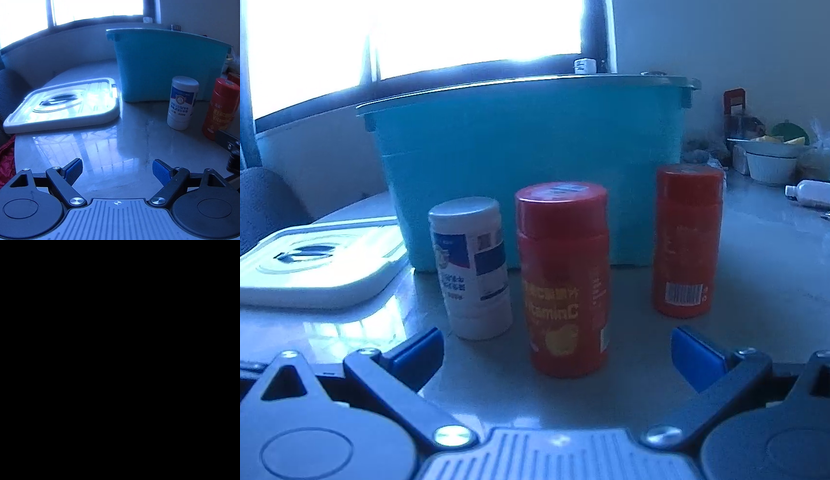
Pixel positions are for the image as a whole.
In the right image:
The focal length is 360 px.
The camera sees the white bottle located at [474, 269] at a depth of 22.5 cm.
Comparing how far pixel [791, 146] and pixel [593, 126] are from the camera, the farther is pixel [791, 146].
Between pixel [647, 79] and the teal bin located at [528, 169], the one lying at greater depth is the teal bin located at [528, 169].
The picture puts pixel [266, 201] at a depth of 82.5 cm.
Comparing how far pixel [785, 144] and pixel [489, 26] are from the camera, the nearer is pixel [785, 144].
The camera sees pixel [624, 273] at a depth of 32.2 cm.
